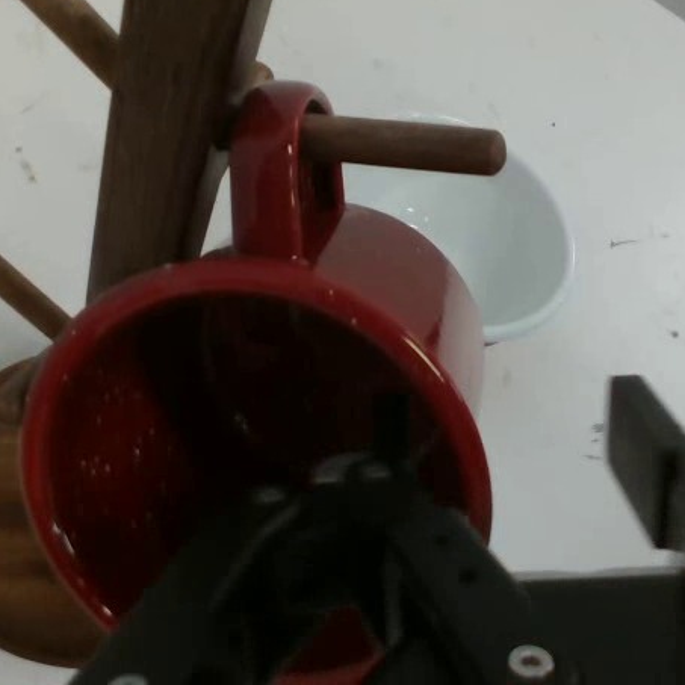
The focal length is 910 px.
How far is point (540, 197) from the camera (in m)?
0.518
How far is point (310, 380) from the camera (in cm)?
24.3
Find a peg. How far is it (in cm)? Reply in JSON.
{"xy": [401, 144], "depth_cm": 18.1}
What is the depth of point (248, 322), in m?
0.238
